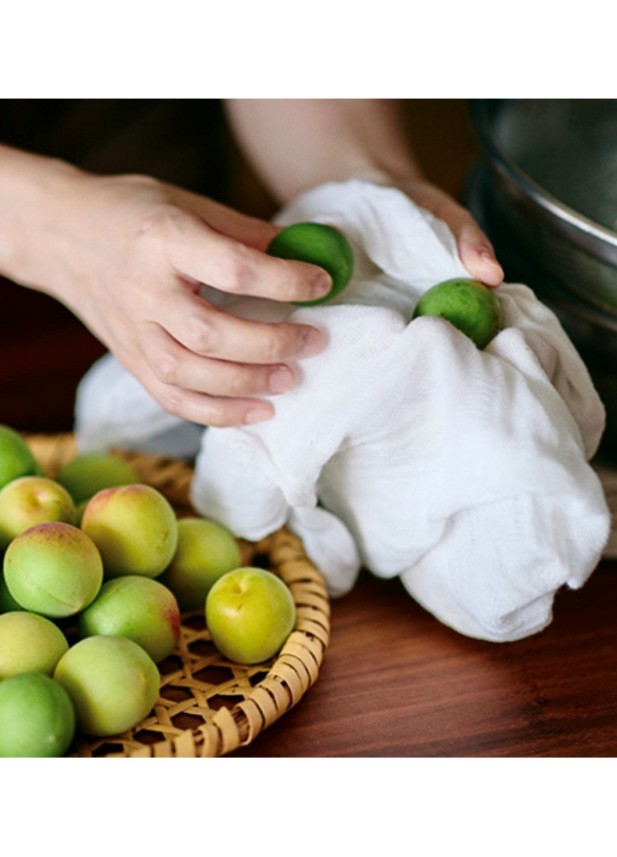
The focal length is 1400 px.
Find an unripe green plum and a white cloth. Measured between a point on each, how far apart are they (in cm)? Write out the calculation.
Unripe green plum: pixel (109, 684), depth ≈ 55.8 cm
White cloth: pixel (406, 434), depth ≈ 58.6 cm
Gap in the image plane ≈ 15.6 cm
Depth gap = 58.6 - 55.8 = 2.8 cm
Distance = √(gap in the image plane² + depth gap²) = √(15.6² + 2.8²) = 15.8 cm
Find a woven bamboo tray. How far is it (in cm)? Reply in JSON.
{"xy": [196, 665], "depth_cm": 61.1}
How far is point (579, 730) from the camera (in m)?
0.580
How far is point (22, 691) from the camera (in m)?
0.541
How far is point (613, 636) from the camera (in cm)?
62.7
